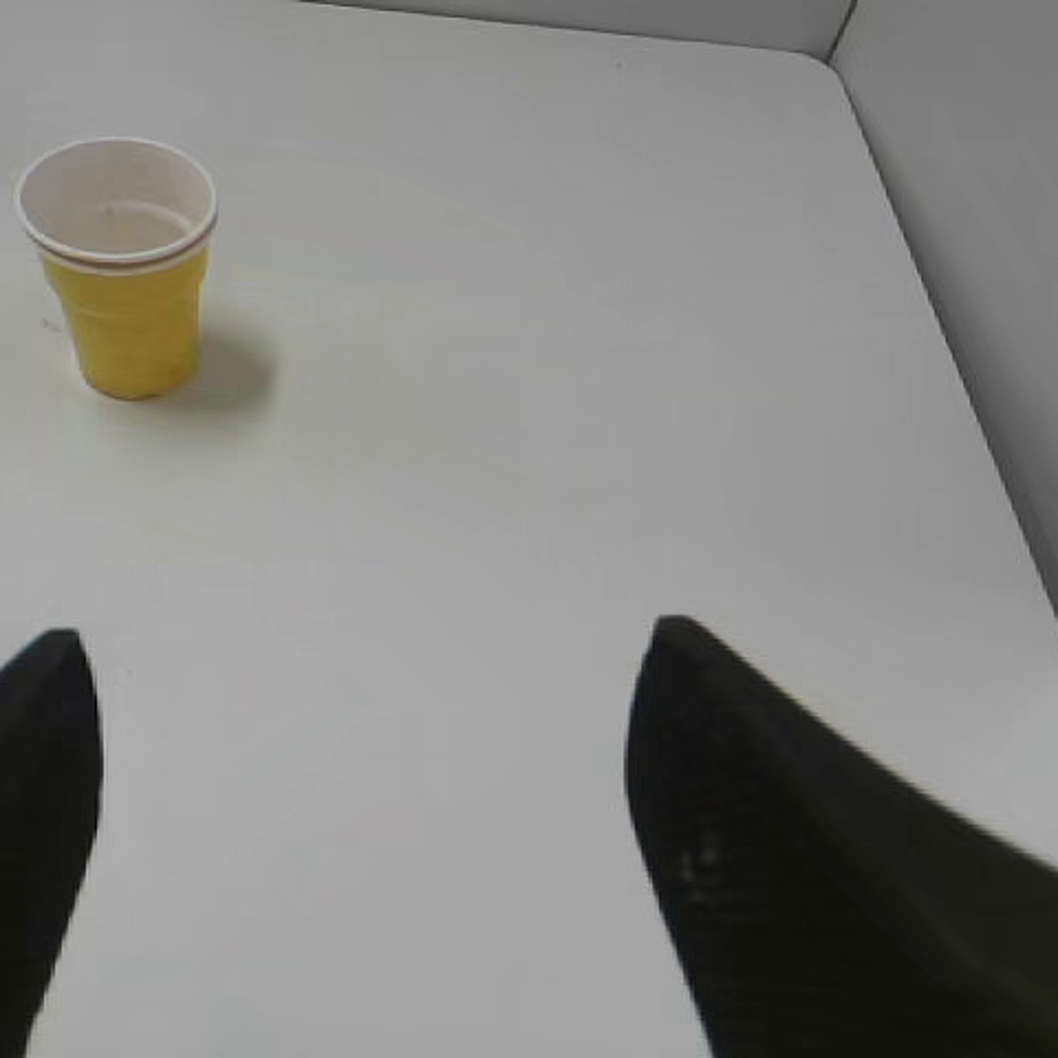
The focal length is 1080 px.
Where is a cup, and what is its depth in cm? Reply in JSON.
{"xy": [117, 214], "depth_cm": 41.7}
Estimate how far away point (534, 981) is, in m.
0.314
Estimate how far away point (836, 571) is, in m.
0.404
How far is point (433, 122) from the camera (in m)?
0.545
